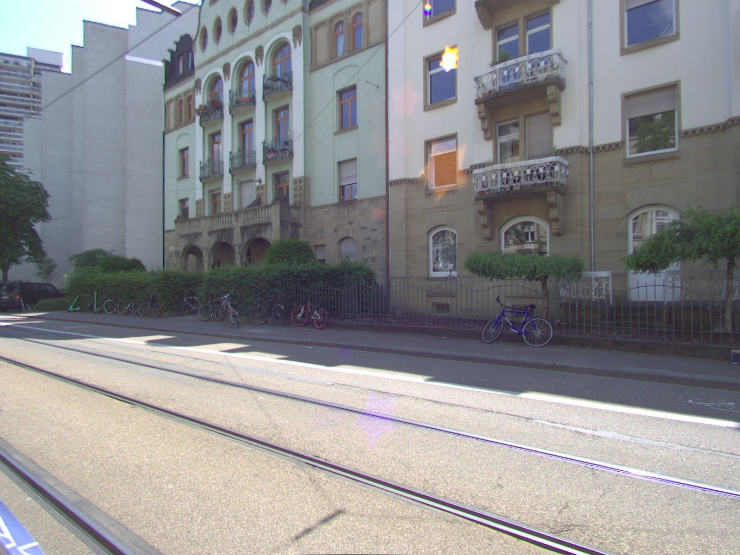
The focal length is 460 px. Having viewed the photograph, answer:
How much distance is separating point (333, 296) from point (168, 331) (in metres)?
5.92

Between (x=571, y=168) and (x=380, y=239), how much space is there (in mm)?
8361

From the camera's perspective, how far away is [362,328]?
13.8m

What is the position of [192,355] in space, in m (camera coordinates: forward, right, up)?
(10.02, -3.90, -1.66)

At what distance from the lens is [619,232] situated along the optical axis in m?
15.1

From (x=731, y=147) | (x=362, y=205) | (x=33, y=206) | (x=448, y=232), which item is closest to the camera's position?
(x=731, y=147)

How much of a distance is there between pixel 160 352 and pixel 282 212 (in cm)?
1294

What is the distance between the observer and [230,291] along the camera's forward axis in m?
17.6

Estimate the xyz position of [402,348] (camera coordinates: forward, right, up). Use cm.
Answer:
(1045, 73, -155)

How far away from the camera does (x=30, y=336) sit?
1387 centimetres

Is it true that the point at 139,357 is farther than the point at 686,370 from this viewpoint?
Yes

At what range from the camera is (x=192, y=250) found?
94.2ft

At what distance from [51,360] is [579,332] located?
37.6ft

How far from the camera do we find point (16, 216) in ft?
120

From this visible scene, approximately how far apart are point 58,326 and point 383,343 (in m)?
14.7

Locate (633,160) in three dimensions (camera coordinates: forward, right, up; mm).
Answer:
(14839, 8336, 3587)

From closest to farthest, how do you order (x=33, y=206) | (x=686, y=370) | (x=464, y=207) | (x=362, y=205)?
(x=686, y=370)
(x=464, y=207)
(x=362, y=205)
(x=33, y=206)

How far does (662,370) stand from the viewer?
7664mm

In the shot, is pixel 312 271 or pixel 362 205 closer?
pixel 312 271

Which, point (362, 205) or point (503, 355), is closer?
point (503, 355)

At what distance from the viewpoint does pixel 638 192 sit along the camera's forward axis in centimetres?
1481

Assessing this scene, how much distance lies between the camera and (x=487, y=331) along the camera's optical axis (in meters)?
11.3

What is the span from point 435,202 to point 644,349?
11.3 metres
